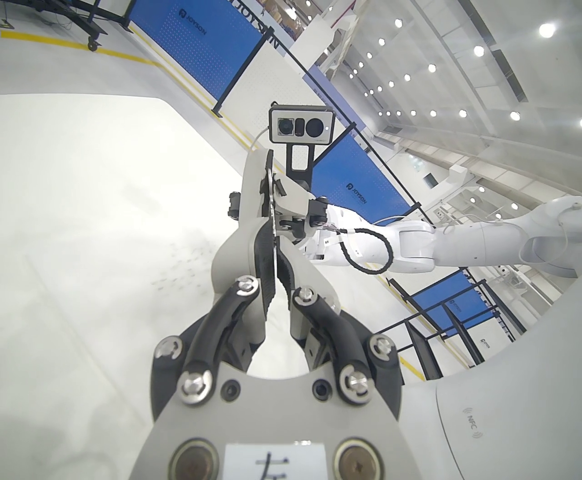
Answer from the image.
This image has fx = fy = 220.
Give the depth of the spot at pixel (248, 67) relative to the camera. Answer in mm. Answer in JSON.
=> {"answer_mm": 2506}
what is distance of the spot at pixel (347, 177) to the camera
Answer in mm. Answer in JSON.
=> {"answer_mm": 3022}
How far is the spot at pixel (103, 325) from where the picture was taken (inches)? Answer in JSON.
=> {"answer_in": 8.1}
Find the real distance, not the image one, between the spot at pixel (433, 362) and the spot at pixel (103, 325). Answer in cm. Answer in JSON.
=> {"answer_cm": 228.4}
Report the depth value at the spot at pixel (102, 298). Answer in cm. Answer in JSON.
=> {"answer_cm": 21.7}
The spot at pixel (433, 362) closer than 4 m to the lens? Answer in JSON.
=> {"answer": true}
